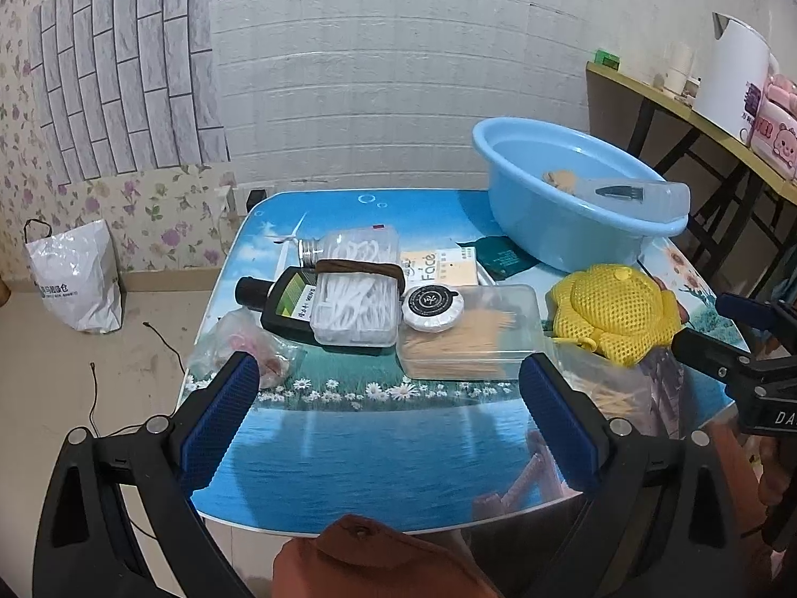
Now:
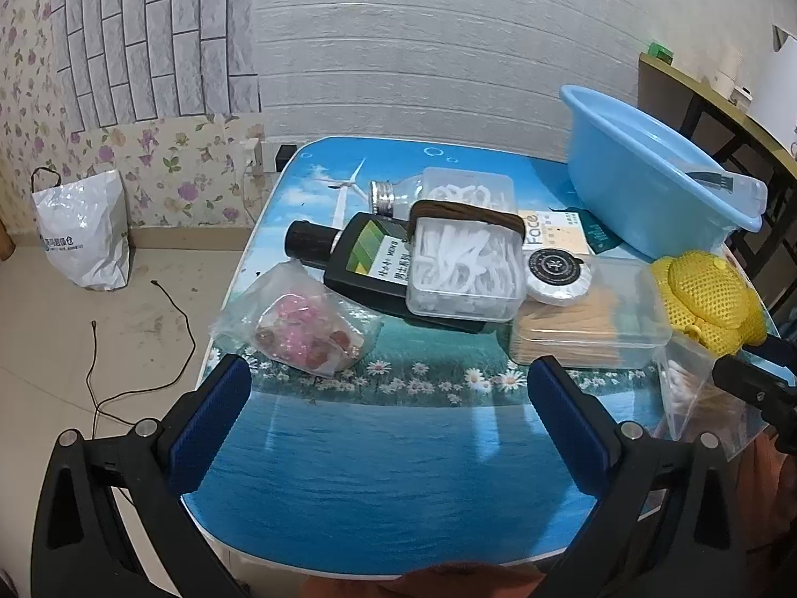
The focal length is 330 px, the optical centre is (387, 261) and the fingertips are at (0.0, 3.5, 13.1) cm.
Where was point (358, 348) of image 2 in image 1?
[285, 370]
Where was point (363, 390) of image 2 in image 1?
[290, 400]
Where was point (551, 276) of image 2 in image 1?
[425, 309]
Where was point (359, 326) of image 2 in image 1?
[285, 355]
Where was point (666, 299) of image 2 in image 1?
[565, 314]
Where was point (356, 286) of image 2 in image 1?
[282, 325]
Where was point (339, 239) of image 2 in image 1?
[272, 290]
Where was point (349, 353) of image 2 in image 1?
[279, 374]
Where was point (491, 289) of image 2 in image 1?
[370, 323]
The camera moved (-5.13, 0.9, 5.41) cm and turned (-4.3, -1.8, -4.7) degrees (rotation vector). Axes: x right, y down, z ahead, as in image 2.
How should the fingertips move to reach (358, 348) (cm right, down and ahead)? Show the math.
In image 1: (285, 370)
Lens distortion: too large to triangulate
Estimated depth ≈ 15.4 cm
Right of the camera = (x - centre x) · depth / focal length = (358 - 387) · 15.4 / 330 = -1.4 cm
Down from the camera = (y - centre y) · depth / focal length = (348 - 261) · 15.4 / 330 = 4.1 cm
Offset = (right, down, depth) - fingertips = (-1.4, 4.1, 15.4) - (0.0, 3.5, 13.1) = (-1.4, 0.6, 2.3) cm
Between the fingers? no
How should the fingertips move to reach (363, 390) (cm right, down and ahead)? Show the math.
In image 1: (290, 400)
Lens distortion: too large to triangulate
Estimated depth ≈ 14.6 cm
Right of the camera ≈ -1.2 cm
Down from the camera ≈ 6.0 cm
Offset = (right, down, depth) - fingertips = (-1.2, 6.0, 14.6) - (0.0, 3.5, 13.1) = (-1.2, 2.5, 1.5) cm
Between the fingers? no
